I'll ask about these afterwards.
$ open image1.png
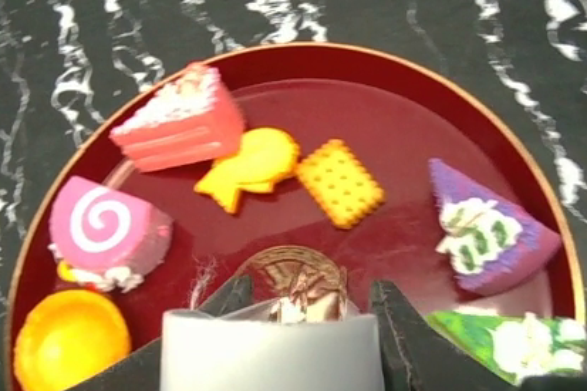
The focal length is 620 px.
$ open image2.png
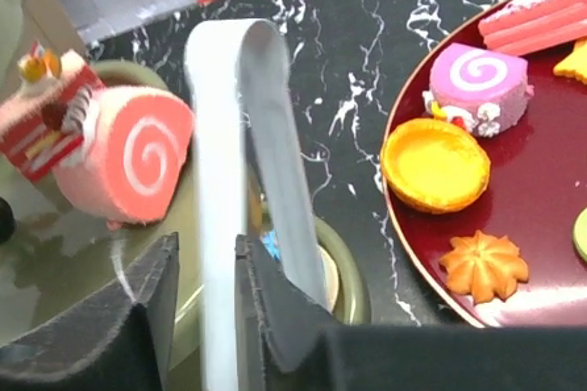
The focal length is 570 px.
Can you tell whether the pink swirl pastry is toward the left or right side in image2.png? Right
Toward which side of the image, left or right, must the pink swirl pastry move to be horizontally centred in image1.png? Right
